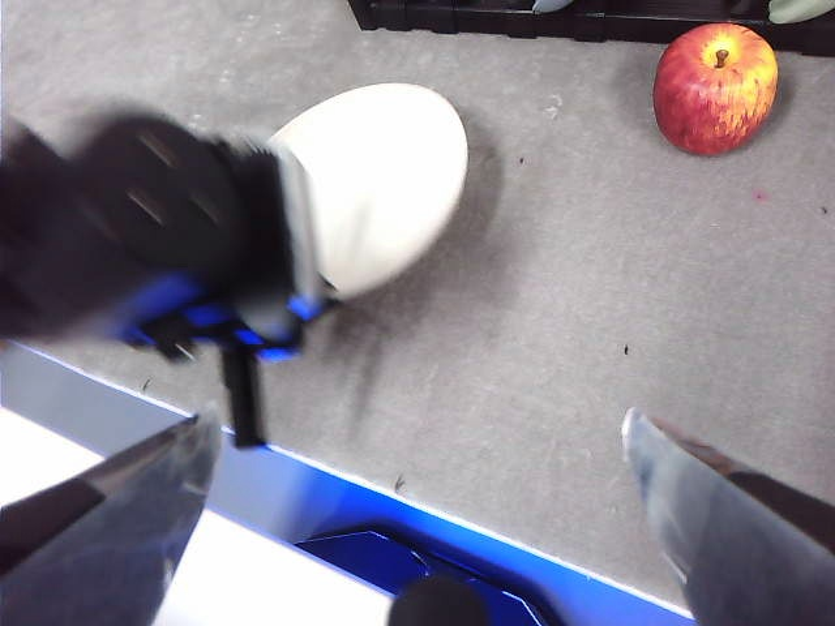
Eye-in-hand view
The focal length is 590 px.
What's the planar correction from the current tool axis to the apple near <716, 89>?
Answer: 16.8 cm to the right, then 6.8 cm up.
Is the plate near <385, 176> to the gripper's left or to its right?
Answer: Left.
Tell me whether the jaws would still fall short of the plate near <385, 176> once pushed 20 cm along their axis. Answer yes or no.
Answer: Yes.
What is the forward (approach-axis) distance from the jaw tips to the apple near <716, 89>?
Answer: 25.1 cm.
